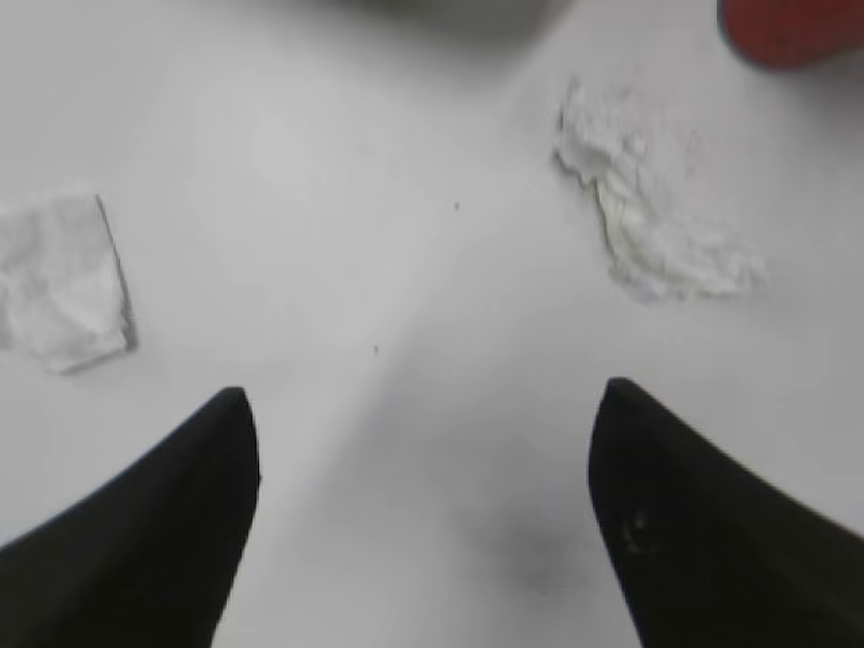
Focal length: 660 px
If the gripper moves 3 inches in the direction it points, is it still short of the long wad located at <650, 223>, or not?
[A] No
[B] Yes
[B] Yes
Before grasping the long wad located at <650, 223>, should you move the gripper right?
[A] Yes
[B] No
[A] Yes
